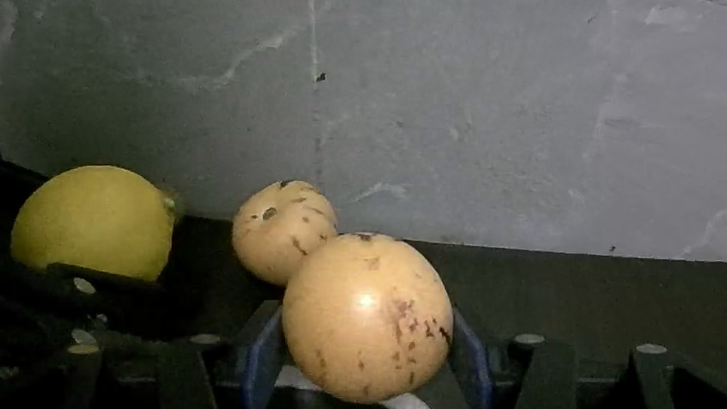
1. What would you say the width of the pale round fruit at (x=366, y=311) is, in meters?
0.040 m.
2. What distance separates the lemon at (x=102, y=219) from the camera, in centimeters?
17.5 cm.
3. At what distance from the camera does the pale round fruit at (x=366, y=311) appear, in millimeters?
124 mm.
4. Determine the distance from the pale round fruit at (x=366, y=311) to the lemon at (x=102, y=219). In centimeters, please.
10.4 cm.
